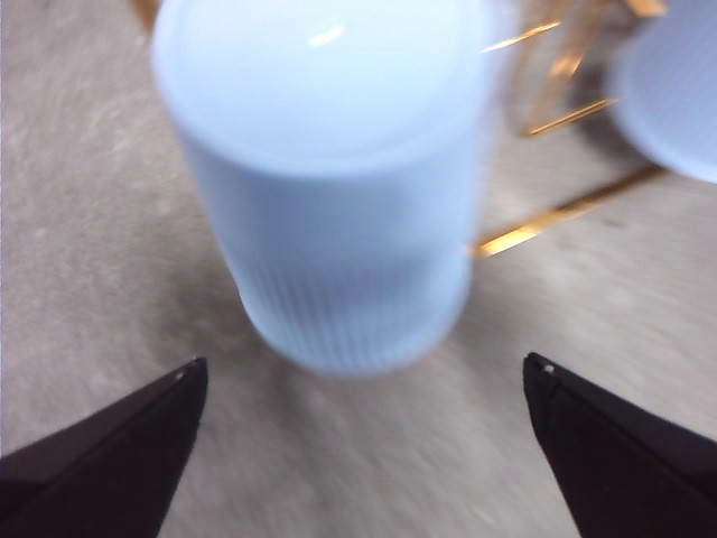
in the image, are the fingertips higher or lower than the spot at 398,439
Higher.

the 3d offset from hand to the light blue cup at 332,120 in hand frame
6 millimeters left, 65 millimeters up, 28 millimeters back.

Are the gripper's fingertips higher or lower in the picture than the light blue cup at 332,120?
Lower.

